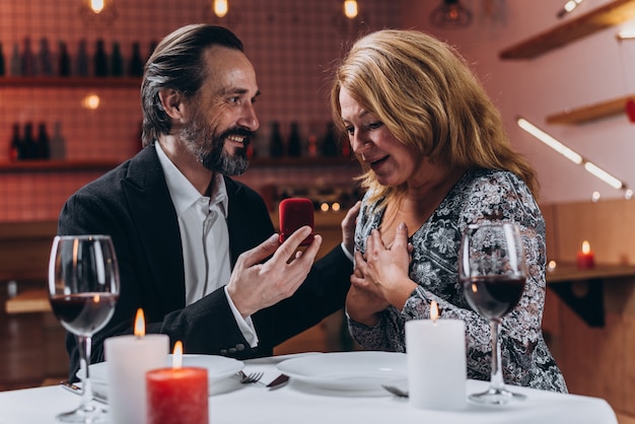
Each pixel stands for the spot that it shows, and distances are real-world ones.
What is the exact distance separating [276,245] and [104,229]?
0.49m

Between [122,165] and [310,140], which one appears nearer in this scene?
[122,165]

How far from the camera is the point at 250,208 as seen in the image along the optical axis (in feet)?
6.73

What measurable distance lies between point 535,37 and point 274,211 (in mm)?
1973

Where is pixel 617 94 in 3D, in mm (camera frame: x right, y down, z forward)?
(1357, -530, 3453)

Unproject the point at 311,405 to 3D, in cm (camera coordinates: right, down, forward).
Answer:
(-1, 26, 101)

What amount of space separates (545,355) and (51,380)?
199cm

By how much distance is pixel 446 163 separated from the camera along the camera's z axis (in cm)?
173

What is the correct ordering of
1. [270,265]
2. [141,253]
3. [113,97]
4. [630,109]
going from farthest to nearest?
[113,97], [630,109], [141,253], [270,265]

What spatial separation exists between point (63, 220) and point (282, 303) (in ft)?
1.86

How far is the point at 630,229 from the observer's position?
3332 mm

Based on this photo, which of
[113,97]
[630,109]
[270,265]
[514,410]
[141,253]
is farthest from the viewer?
[113,97]

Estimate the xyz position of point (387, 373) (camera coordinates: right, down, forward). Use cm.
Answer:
(10, 24, 113)

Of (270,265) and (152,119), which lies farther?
(152,119)

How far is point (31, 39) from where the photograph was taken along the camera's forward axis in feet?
16.9

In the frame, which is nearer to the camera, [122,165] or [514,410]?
[514,410]

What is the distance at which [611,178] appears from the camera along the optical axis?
11.4ft

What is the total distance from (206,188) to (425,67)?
659 mm

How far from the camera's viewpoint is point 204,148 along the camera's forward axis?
1905 millimetres

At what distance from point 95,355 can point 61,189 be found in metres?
4.00

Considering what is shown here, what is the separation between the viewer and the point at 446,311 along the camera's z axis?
1413mm

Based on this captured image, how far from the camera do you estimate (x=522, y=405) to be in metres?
0.99

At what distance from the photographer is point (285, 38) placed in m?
5.70
